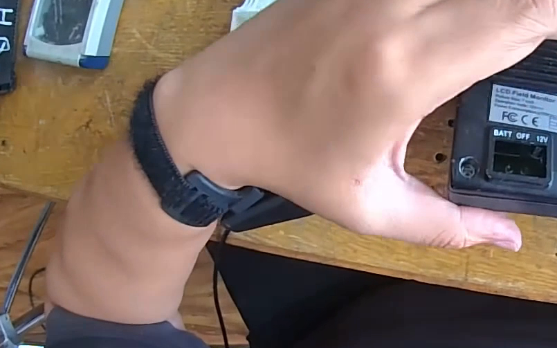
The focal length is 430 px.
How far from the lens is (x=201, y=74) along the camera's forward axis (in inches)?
6.83

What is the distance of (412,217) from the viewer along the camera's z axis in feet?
0.525

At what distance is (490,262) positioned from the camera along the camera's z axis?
23.0 centimetres

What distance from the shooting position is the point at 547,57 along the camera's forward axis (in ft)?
0.470

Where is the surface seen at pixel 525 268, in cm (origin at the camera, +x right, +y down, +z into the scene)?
(14.8, 5.7, 22.2)

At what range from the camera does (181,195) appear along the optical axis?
193 millimetres

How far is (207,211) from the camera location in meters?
0.198

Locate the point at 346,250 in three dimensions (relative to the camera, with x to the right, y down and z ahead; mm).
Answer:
(43, 49, 265)

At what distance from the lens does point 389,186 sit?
0.523 feet

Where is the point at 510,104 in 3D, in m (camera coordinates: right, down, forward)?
(0.085, -0.028, 0.141)

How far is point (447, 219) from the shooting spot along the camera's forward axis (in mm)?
157

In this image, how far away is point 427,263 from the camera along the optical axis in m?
0.247
